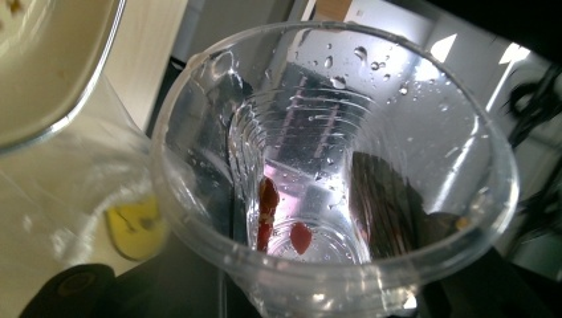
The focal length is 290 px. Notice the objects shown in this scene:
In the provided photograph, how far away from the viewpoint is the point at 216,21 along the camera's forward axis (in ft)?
5.422

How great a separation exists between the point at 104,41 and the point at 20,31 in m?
0.029

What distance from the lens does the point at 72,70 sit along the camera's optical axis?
0.130m

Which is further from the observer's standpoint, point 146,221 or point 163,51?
point 163,51

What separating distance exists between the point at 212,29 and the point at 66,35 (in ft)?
5.586

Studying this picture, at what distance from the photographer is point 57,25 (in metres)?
0.126

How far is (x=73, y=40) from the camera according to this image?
129mm

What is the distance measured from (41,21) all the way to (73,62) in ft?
0.062

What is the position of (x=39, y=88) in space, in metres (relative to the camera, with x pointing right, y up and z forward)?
(-0.104, 0.030, 0.123)

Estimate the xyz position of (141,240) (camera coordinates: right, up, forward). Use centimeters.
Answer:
(-14.6, -8.6, 30.1)

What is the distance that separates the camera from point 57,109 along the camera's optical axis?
126mm

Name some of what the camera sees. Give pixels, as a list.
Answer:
- clear cup [332, 164]

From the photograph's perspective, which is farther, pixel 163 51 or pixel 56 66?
pixel 163 51

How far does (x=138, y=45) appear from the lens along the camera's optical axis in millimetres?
402

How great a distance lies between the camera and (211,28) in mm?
1656

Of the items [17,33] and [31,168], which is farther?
[31,168]

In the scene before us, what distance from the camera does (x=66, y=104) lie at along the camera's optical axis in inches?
5.04
